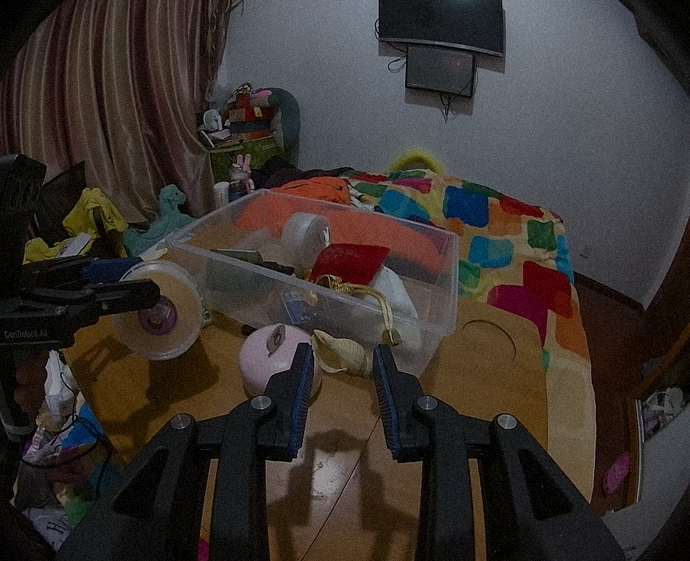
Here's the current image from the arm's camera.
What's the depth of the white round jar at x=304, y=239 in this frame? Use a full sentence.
The distance from the camera to the white round jar at x=304, y=239 is 275mm.
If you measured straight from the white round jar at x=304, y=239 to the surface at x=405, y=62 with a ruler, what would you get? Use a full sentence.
Taking depth into account, the white round jar at x=304, y=239 and the surface at x=405, y=62 are 1627mm apart.
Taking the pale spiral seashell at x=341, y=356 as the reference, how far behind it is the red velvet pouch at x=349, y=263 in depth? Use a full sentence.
The distance from the camera to the red velvet pouch at x=349, y=263 exceeds that to the pale spiral seashell at x=341, y=356 by 99mm.
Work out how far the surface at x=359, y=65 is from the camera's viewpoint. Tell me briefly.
The surface at x=359, y=65 sits 1265mm from the camera.
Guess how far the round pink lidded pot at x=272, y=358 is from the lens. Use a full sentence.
Along the camera's viewing axis, the round pink lidded pot at x=272, y=358 is 168mm out.
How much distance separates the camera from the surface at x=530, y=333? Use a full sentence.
The image puts the surface at x=530, y=333 at a depth of 262mm.
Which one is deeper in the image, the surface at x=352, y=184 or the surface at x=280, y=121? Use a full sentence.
Of the surface at x=280, y=121 and the surface at x=352, y=184, the more distant from the viewpoint is the surface at x=280, y=121.
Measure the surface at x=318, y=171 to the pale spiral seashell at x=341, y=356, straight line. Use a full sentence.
A string stretched from the surface at x=318, y=171 to the pale spiral seashell at x=341, y=356 would measure 1093mm.
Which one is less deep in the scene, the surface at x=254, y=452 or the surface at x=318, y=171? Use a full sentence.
The nearer to the camera, of the surface at x=254, y=452 and the surface at x=318, y=171, is the surface at x=254, y=452.
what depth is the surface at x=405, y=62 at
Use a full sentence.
Looking through the camera, the surface at x=405, y=62 is about 1146mm away.
